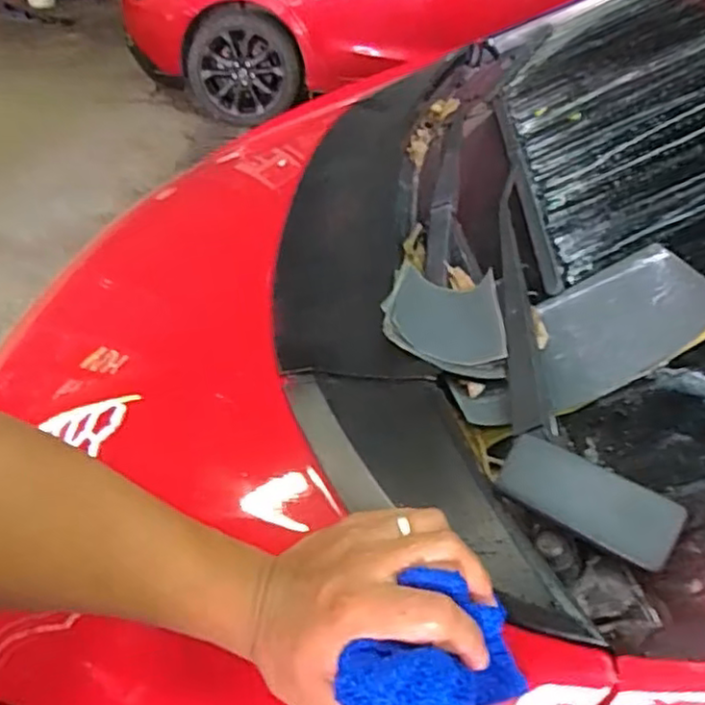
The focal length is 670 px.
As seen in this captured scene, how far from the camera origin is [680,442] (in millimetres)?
476

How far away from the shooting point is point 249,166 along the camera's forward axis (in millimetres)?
1743

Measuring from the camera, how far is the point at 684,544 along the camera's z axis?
0.429m

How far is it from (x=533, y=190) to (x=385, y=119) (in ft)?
1.331

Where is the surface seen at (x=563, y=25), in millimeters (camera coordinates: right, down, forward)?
(431, -670, 1350)

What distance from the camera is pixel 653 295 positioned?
1.878ft

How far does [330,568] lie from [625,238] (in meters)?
0.464

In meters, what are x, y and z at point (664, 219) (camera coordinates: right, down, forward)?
(0.304, -0.130, 0.652)

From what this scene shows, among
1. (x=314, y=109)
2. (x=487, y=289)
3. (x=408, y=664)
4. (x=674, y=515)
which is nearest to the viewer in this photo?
(x=408, y=664)

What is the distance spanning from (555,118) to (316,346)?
22.67 inches

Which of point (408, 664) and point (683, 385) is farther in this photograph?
point (683, 385)

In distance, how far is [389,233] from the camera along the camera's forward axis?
777 mm

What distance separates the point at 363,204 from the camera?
2.786 ft

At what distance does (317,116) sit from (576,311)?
39.15 inches

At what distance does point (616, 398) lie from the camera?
1.734 feet

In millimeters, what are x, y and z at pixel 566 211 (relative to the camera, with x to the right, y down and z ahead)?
(241, -160, 752)

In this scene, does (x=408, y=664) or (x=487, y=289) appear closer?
(x=408, y=664)

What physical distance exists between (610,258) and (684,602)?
349mm

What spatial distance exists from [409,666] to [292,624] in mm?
74

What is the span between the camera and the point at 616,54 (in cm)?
104.5

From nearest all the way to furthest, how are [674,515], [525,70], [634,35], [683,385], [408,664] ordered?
[408,664]
[674,515]
[683,385]
[634,35]
[525,70]

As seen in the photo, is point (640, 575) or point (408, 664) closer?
point (408, 664)

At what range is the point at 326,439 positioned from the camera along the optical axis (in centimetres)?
56.1
